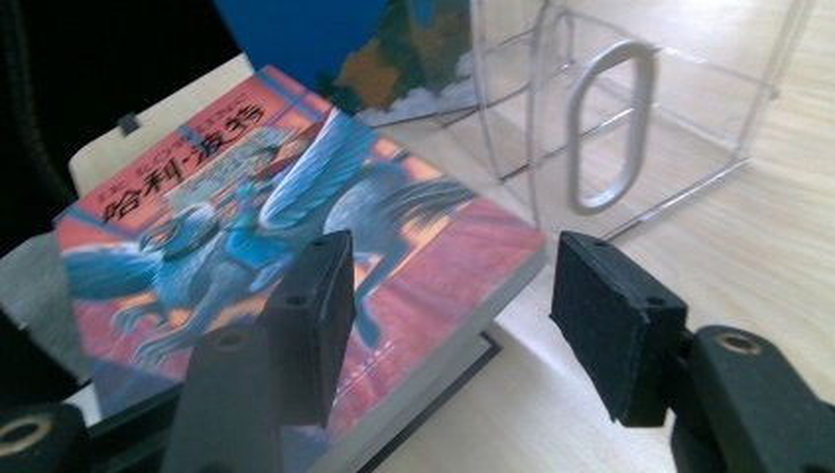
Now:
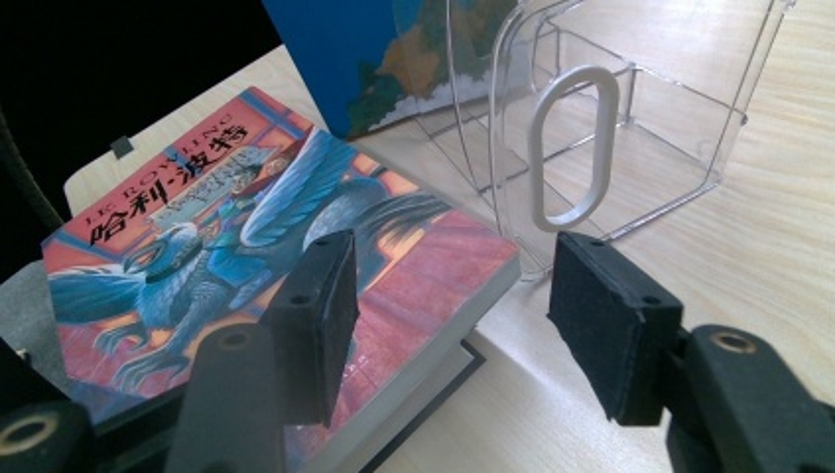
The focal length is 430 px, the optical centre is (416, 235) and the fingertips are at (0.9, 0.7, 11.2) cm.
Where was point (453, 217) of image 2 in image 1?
[479, 205]
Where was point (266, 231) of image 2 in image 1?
[286, 214]
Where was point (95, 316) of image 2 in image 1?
[112, 294]
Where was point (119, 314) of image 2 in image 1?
[136, 292]
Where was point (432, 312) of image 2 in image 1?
[459, 299]
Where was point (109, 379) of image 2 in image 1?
[128, 357]
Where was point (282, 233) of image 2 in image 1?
[303, 216]
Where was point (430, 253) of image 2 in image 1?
[456, 241]
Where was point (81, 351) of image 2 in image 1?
[99, 329]
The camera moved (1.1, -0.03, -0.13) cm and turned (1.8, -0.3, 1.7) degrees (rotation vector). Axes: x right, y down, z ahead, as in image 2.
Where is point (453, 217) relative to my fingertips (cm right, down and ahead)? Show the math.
Match in image 1: (479, 205)
Lens distortion: small
Without the rotation = (479, 205) rotated by (-1.8, 0.3, -1.7) degrees = (480, 217)
Shift in x = 480 − 453 = 27 px
Pixels from centre = 480 − 416 = 64 px
Depth = (focal length × move right − pixels from centre × move ahead) / shift = (430 × 1.1 − 64 × (-0.13)) / 27 = (473 − (-8.32)) / 27 = 481.32 / 27 = 17.8 cm
Right of the camera = (x − centre x) × depth / focal length = (453 − 416) × 17.8 / 430 = 1.5 cm
Down from the camera = (y − centre y) × depth / focal length = (217 − 235) × 17.8 / 430 = -0.7 cm
Offset = (right, down, depth) − fingertips = (1.5, -0.7, 17.8) − (0.9, 0.7, 11.2) = (0.6, -1.4, 6.6) cm
Between the fingers? no
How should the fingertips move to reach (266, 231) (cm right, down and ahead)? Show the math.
Match in image 1: (286, 214)
Lens distortion: small
Without the rotation = (286, 214) rotated by (-1.8, 0.3, -1.7) degrees = (288, 231)
Shift in x = 288 − 266 = 22 px
Pixels from centre = 288 − 416 = -128 px
Depth = (focal length × move right − pixels from centre × move ahead) / shift = (430 × 1.1 − (-128) × (-0.13)) / 22 = (473 − 16.64) / 22 = 456.36 / 22 = 20.7 cm
Right of the camera = (x − centre x) × depth / focal length = (266 − 416) × 20.7 / 430 = -7.2 cm
Down from the camera = (y − centre y) × depth / focal length = (231 − 235) × 20.7 / 430 = -0.2 cm
Offset = (right, down, depth) − fingertips = (-7.2, -0.2, 20.7) − (0.9, 0.7, 11.2) = (-8.1, -0.9, 9.5) cm
Between the fingers? no
